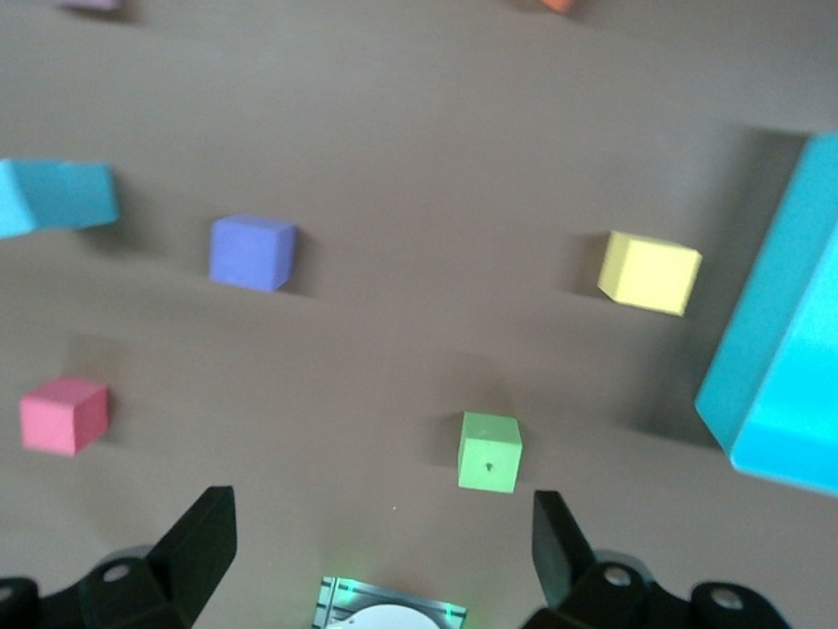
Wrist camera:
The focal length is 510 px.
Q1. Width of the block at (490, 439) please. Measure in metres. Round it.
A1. 0.06 m

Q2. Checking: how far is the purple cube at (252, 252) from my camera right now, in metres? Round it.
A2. 0.48 m

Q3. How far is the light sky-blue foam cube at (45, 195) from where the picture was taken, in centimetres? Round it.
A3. 45 cm

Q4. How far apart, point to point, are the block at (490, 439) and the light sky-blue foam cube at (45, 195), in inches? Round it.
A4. 19 in

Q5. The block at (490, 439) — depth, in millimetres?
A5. 541 mm

